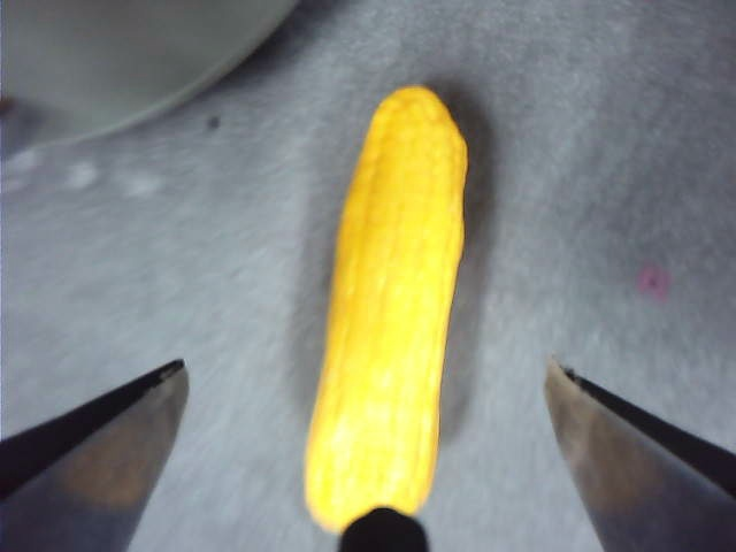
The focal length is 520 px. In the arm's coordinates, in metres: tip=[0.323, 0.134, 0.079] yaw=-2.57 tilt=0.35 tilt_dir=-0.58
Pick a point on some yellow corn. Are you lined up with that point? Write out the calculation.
Yellow corn: at (374, 431)
Spot straight below the gripper: (392, 372)
Error right in the image: about -0.005 m
Error up in the image: about -0.017 m
Image right, in the arm's axes = (cos(yaw), sin(yaw)) = (cos(-2.57), sin(-2.57)) = (-0.841, -0.541)
Image up, in the arm's axes = (-sin(yaw), cos(yaw)) = (0.541, -0.841)
Move = error right * image right + error up * image up = -0.005 * (-0.841, -0.541) + (-0.017) * (0.541, -0.841) = (-0.005, 0.017) m
Target = tip + move = (0.323, 0.134) + (-0.005, 0.017) = (0.318, 0.151) m
Distance to move = sqrt((-0.005)^2 + 0.017^2) = 0.018 m
Lined up (within 0.02 m)? 0.018 < 0.02, so yes
